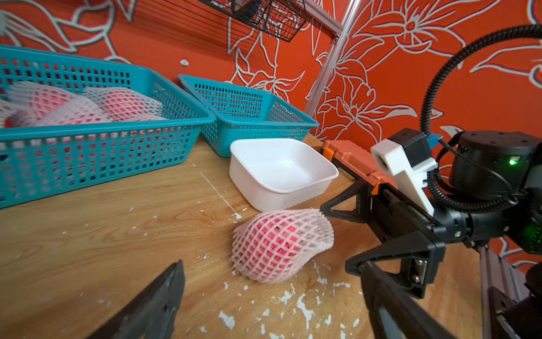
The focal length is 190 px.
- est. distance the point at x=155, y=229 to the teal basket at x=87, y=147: 12.3 cm.
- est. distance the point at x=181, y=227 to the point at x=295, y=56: 69.5 cm.
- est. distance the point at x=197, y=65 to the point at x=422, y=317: 61.9 cm.
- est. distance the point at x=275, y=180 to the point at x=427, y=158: 29.8 cm.
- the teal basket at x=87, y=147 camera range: 22.7 cm.
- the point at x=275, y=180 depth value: 44.2 cm.
